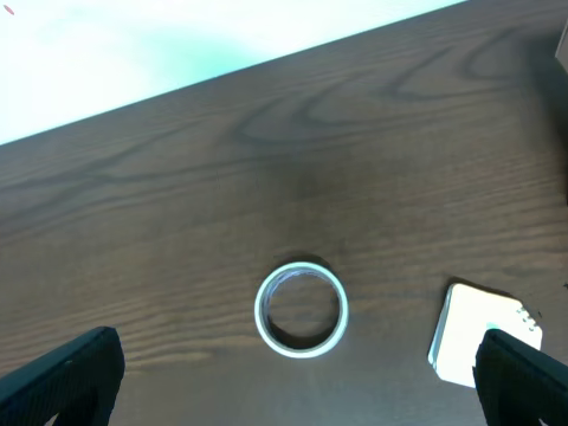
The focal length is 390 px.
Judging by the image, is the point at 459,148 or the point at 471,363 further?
the point at 459,148

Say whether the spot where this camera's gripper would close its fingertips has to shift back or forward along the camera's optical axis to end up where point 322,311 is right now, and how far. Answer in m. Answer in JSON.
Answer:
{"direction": "forward", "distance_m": 0.292}

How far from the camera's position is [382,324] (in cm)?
37.1

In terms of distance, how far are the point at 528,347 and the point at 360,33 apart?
19.84 inches

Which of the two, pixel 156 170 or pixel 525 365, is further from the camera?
pixel 156 170

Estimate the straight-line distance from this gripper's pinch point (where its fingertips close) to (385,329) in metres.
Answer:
0.301

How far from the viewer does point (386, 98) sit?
0.461 meters

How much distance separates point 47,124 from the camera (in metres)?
0.548

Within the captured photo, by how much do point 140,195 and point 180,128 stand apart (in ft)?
0.337

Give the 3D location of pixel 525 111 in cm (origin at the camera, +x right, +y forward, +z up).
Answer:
(27.1, 41.9, 11.3)

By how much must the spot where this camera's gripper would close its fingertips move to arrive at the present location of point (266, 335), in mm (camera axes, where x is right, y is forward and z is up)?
(-18, 270, -82)

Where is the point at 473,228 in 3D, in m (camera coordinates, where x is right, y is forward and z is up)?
(0.194, 0.386, -0.016)

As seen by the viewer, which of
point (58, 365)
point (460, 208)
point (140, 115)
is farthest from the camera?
point (140, 115)

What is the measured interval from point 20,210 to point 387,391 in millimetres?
502

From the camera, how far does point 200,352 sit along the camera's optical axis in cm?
39.8

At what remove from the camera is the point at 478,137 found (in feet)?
1.377

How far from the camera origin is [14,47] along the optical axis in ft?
1.419

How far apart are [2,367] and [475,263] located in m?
0.524

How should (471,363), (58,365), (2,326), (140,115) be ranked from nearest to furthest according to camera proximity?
1. (58,365)
2. (471,363)
3. (2,326)
4. (140,115)

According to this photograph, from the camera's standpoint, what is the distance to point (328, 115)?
1.540ft

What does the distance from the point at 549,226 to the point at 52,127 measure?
2.086 feet

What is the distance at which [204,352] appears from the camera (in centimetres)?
39.7

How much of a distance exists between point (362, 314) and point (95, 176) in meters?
0.379

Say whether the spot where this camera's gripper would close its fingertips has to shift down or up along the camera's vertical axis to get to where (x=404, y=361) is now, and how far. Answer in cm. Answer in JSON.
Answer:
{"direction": "down", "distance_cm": 10.5}

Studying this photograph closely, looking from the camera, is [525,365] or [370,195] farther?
[370,195]

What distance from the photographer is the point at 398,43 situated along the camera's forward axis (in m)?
0.487

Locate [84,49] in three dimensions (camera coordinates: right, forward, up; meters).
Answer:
(-0.232, 0.450, 0.191)
